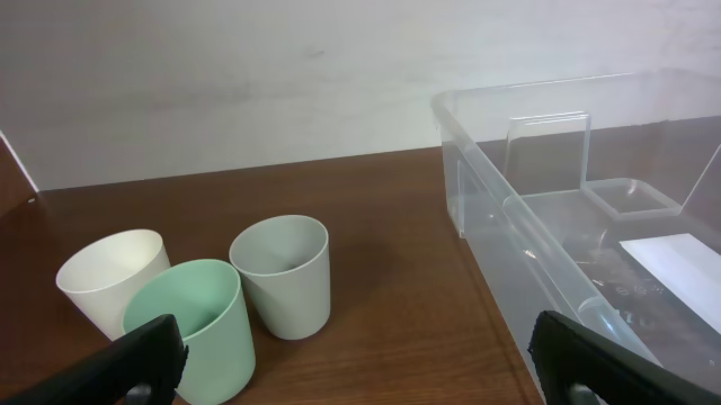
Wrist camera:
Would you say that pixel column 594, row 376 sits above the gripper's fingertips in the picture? No
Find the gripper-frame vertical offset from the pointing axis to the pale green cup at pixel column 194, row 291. Down by 0.113 m
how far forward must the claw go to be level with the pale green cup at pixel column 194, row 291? 0.151 m
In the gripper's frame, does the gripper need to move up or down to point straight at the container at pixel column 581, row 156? Down
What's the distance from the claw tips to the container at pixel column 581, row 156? 0.440 m
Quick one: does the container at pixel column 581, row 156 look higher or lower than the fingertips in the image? Higher
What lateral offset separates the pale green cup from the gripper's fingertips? Left by 0.129 m
